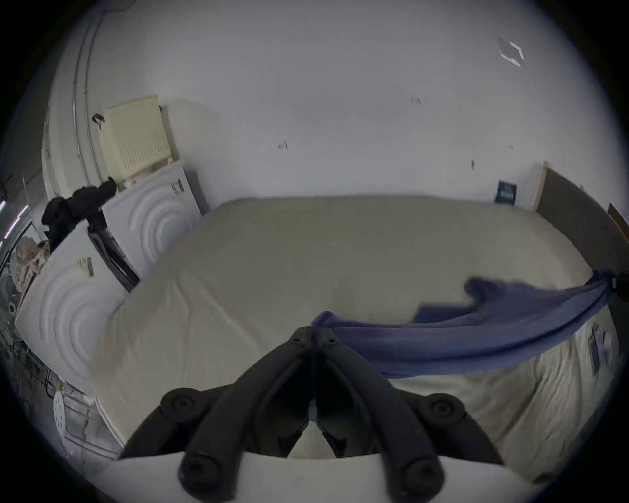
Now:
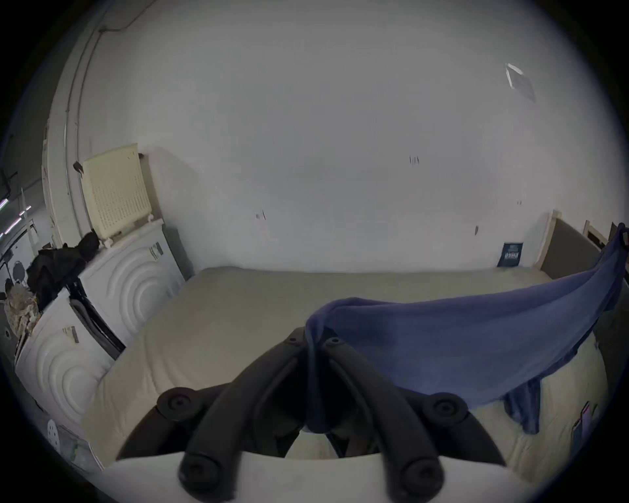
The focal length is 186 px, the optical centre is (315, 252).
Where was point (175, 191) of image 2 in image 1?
[196, 133]
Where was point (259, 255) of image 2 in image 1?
[279, 183]
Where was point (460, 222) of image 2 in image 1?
[457, 155]
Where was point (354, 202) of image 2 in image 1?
[366, 131]
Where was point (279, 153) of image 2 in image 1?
[301, 92]
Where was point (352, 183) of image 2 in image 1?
[364, 116]
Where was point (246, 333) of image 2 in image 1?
[276, 232]
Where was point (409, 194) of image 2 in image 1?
[412, 126]
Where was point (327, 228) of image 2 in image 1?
[343, 153]
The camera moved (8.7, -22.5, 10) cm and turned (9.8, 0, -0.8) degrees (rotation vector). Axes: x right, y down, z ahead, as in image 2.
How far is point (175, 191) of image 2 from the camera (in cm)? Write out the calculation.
In image 1: (196, 133)
Lens distortion: too large to triangulate
Depth by eye ≈ 81.0 cm
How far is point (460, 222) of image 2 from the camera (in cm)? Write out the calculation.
In image 1: (457, 155)
Lens distortion: too large to triangulate
Depth by eye ≈ 62.7 cm
